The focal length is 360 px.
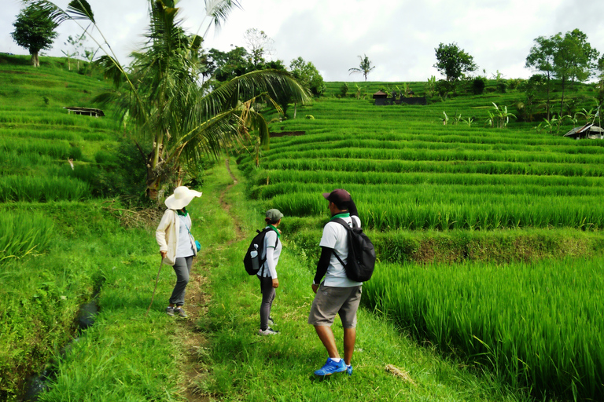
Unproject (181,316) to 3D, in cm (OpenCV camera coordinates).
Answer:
(-151, 144, 447)

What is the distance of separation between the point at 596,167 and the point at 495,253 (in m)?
10.6

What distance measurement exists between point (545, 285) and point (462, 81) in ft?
185

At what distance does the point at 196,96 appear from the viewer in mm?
8930

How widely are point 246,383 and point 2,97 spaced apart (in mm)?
34546

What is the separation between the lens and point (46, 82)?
33719 millimetres

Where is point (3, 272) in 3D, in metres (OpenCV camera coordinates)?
(-3.84, 0.92, 4.60)

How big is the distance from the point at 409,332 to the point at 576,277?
2799mm

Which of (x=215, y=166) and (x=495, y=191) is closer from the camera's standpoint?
(x=495, y=191)

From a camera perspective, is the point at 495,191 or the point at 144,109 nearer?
the point at 144,109

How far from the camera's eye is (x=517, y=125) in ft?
119

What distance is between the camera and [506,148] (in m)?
18.0

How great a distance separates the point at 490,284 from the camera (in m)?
4.69

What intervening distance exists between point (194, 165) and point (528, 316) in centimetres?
824

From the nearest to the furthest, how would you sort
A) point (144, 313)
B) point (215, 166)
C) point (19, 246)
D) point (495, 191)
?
1. point (144, 313)
2. point (19, 246)
3. point (495, 191)
4. point (215, 166)

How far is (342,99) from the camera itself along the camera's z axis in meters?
49.2

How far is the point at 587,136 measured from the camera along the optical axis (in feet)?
86.7

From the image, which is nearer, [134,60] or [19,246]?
[19,246]

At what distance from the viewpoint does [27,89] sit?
100ft

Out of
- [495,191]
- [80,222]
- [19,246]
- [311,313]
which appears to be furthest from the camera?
[495,191]

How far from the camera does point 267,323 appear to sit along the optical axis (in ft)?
12.7

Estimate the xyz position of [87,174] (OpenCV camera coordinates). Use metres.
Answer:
(-6.01, -0.74, 10.04)

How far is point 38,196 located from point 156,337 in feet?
22.1
